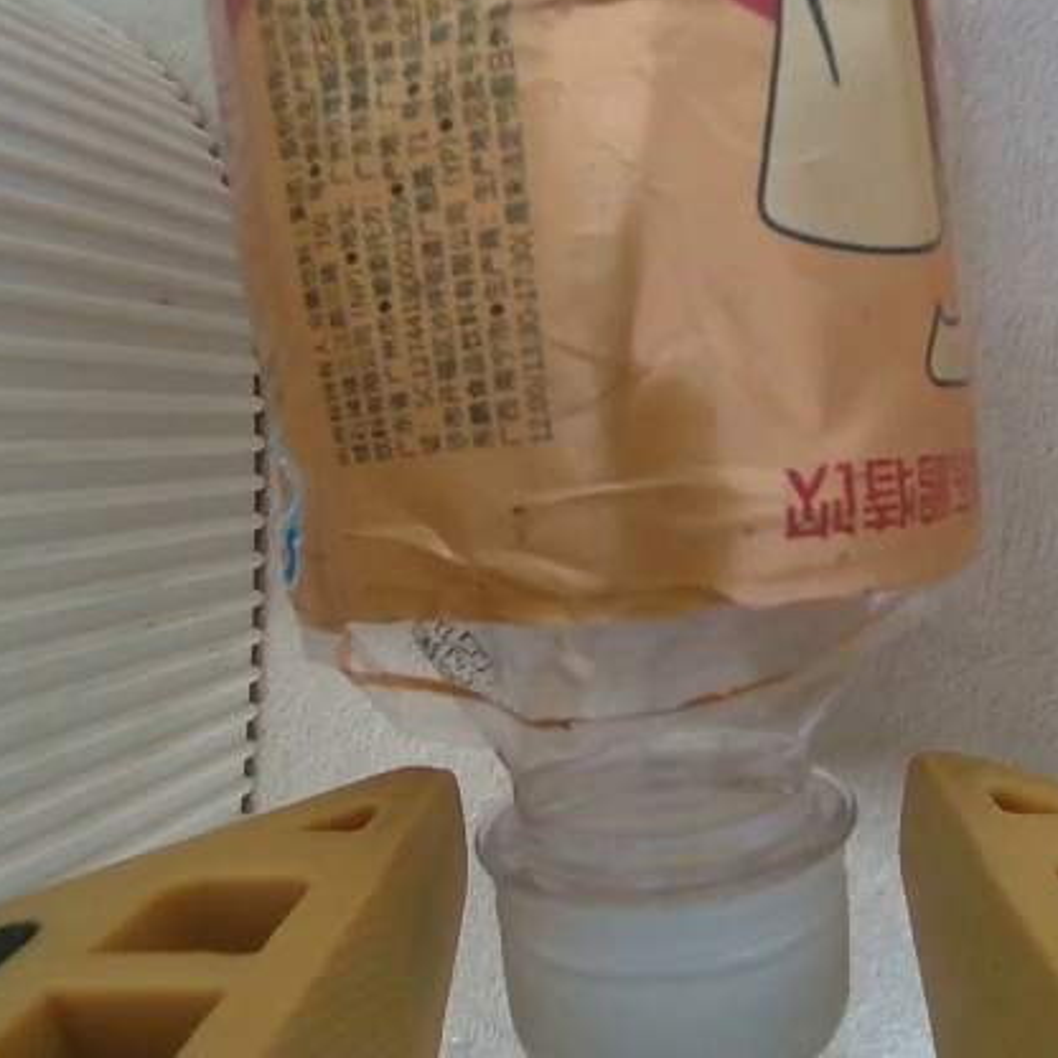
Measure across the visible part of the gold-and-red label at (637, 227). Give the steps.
Actual span: about 4.7 cm
Opposite edges: (251, 270), (943, 194)
Apparent span = sqrt((943 - 251)^2 + (270 - 194)^2) = 696 px
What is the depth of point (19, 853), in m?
0.097
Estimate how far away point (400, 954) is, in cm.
7.4
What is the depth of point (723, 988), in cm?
7.6
